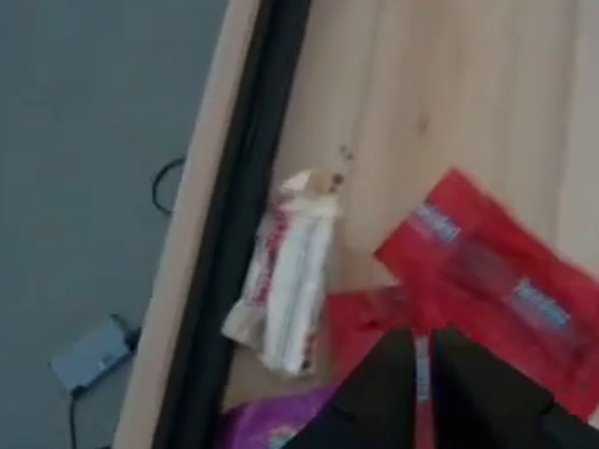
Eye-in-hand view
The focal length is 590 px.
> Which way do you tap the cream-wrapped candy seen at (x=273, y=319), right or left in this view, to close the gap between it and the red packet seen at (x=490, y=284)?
right
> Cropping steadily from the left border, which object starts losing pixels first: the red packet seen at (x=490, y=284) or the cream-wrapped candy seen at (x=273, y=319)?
the cream-wrapped candy
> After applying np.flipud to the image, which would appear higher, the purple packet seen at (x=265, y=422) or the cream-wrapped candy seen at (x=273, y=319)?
the purple packet
